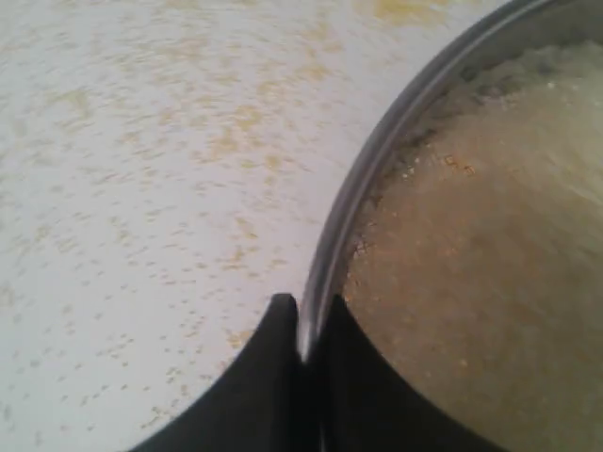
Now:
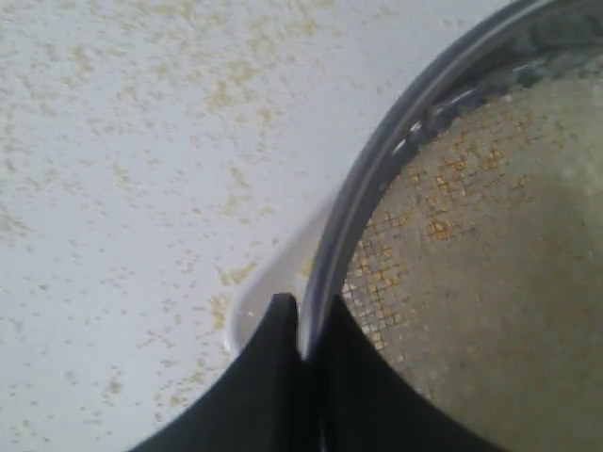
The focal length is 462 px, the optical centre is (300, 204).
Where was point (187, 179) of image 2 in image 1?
[191, 228]
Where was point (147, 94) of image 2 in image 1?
[149, 139]
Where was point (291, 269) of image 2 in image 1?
hidden
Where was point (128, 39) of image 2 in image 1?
[130, 82]
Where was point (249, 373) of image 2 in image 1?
on the gripper
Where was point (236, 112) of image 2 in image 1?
[243, 157]
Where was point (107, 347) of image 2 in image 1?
[102, 416]
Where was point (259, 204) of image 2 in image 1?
[268, 255]
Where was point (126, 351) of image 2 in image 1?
[123, 420]
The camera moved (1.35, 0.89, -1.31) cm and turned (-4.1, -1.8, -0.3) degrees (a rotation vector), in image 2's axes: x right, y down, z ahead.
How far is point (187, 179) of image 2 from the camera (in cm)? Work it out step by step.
In image 1: (191, 228)
Lens distortion: small
Corrected for the turn = (191, 228) rotated by (4.1, 1.8, 0.3) degrees = (206, 194)
Disparity in x = 206 - 187 = 19 px
Pixels from centre = 206 - 300 = -94 px
Depth = (focal length · move right - pixels from centre · move ahead) / disparity = (462 · 1.35 - (-94) · (-1.31)) / 19 = (623.7 - 123.14) / 19 = 500.56 / 19 = 26.3 cm
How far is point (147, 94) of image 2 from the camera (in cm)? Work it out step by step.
In image 1: (149, 139)
Lens distortion: small
Corrected for the turn = (149, 139) rotated by (4.1, 1.8, 0.3) degrees = (164, 105)
Disparity in x = 164 - 147 = 17 px
Pixels from centre = 164 - 300 = -136 px
Depth = (focal length · move right - pixels from centre · move ahead) / disparity = (462 · 1.35 - (-136) · (-1.31)) / 17 = (623.7 - 178.16) / 17 = 445.54 / 17 = 26.2 cm
